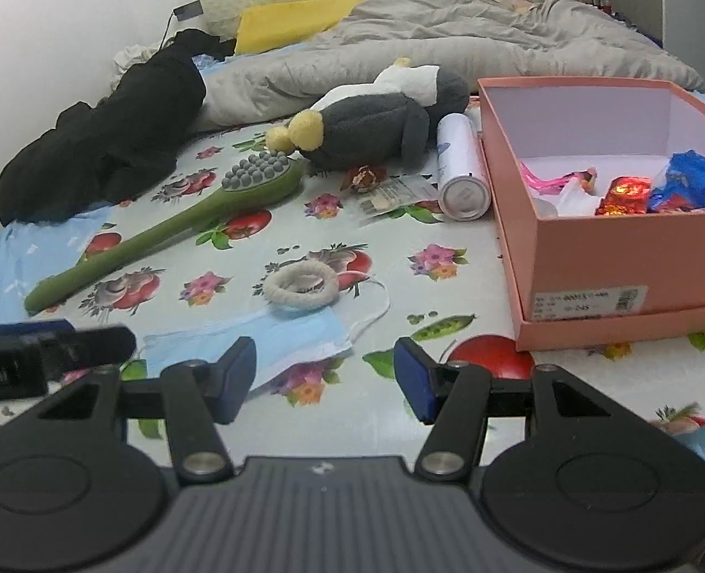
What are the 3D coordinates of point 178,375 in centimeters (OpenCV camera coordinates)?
(-4.0, 2.1, 8.8)

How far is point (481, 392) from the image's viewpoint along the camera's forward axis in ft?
0.274

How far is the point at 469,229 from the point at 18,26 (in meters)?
1.823

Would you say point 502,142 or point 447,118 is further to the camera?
point 447,118

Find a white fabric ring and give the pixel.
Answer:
[302, 288]

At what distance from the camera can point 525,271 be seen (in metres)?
0.270

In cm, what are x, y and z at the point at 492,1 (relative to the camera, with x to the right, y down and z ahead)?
(44.0, -83.4, 94.6)

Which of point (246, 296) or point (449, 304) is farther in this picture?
point (246, 296)

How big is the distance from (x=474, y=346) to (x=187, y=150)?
0.716m

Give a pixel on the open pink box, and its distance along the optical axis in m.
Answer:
(648, 260), 0.222 m

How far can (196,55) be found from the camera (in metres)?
1.633

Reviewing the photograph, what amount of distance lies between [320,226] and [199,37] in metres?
1.803

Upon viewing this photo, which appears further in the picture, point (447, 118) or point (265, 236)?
point (447, 118)

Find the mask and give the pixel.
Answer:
(275,343)

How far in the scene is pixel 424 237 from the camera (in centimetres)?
43.2

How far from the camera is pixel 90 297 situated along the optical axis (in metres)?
0.447

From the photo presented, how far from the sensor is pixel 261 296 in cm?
40.3

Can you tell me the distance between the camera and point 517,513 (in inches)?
1.84

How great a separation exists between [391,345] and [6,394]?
10.78 inches

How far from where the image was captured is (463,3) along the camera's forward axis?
3.112 feet
